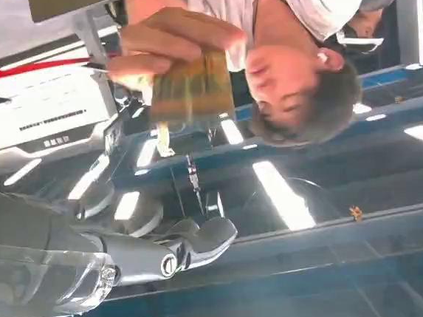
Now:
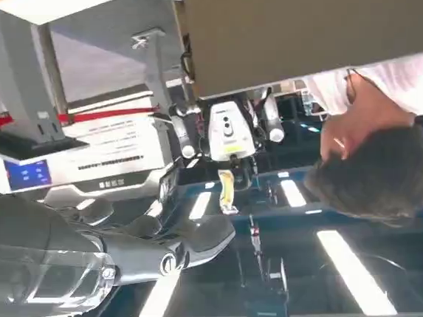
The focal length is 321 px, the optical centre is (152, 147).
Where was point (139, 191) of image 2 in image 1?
[85, 146]
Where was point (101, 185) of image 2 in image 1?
[46, 143]
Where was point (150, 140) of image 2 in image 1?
[91, 93]
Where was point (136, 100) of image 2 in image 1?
[71, 51]
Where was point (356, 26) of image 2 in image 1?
out of view
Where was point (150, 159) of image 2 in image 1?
[93, 112]
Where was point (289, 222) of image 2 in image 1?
[227, 158]
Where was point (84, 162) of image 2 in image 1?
[24, 122]
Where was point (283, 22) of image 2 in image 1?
out of view
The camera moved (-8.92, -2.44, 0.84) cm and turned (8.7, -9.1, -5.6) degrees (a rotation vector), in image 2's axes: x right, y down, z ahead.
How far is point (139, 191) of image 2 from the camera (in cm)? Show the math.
Match in image 1: (85, 146)
Lens distortion: small
Corrected for the turn = (85, 146) rotated by (-8.7, 9.1, 5.6) degrees = (135, 191)
Parallax in x = 135 − 139 = -4 px, too small to triangulate
Depth ≈ 766.2 cm
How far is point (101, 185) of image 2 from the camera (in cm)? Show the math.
Match in image 1: (46, 143)
Lens distortion: small
Corrected for the turn = (46, 143) rotated by (-8.7, 9.1, 5.6) degrees = (98, 184)
Parallax in x = 98 − 101 = -3 px, too small to triangulate
Depth ≈ 794.7 cm
